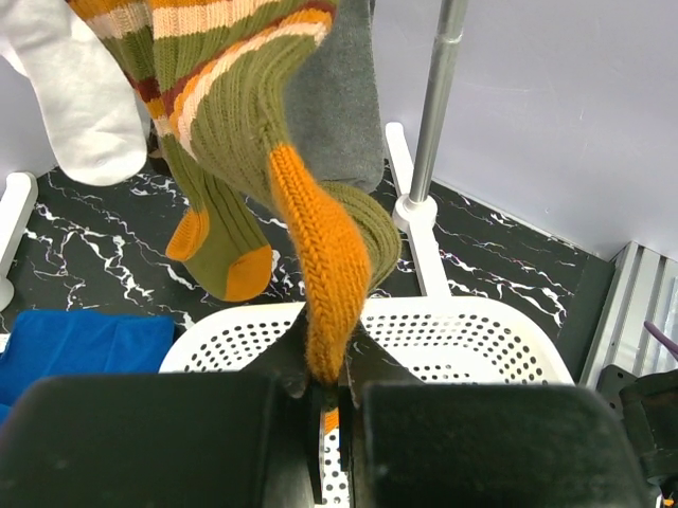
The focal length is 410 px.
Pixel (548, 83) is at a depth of 50 centimeters.
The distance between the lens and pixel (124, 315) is 46 centimeters.
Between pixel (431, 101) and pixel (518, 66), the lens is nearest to pixel (431, 101).
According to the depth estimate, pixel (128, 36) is 17 centimeters from the camera.
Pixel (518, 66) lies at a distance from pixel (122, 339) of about 56 centimeters.
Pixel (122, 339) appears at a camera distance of 43 centimeters.
